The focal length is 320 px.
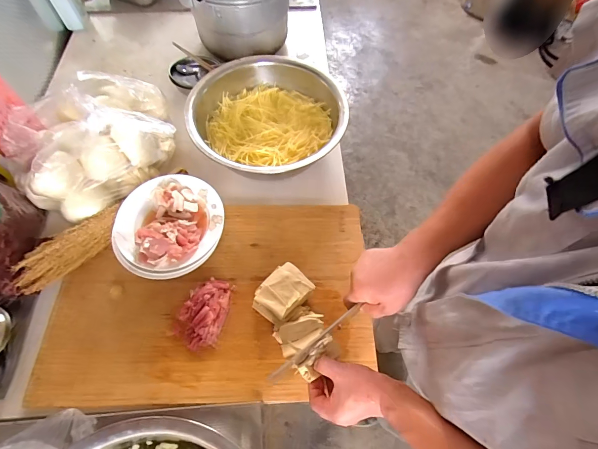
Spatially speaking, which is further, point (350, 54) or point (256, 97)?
point (350, 54)

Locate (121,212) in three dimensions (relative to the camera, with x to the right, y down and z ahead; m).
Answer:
(-0.351, -0.023, 0.638)

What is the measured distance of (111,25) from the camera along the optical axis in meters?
1.151

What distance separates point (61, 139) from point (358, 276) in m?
0.592

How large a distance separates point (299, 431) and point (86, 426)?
2.927ft

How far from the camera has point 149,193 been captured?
0.659m

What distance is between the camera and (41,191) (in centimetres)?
58.6

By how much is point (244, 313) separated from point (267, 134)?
0.428 meters

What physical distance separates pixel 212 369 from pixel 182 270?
0.598 ft

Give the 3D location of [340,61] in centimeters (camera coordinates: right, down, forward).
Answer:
(31.8, -125.8, 248.2)

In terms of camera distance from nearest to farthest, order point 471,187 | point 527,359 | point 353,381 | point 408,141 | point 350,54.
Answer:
point 527,359 → point 471,187 → point 353,381 → point 408,141 → point 350,54

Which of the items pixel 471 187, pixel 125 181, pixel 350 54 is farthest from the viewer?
pixel 350 54

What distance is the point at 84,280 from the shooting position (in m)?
0.628

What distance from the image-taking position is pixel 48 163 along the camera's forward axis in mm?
566

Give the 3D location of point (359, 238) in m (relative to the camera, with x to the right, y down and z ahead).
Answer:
(0.128, 0.030, 0.681)

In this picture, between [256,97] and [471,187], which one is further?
[256,97]

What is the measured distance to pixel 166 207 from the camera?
645 millimetres

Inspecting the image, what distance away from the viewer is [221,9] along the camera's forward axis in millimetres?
833

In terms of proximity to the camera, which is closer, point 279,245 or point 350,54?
point 279,245

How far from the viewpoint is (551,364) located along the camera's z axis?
24.1 centimetres

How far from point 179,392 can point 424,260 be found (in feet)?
1.472

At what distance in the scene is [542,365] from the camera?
249 millimetres

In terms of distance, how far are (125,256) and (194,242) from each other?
12.7 cm
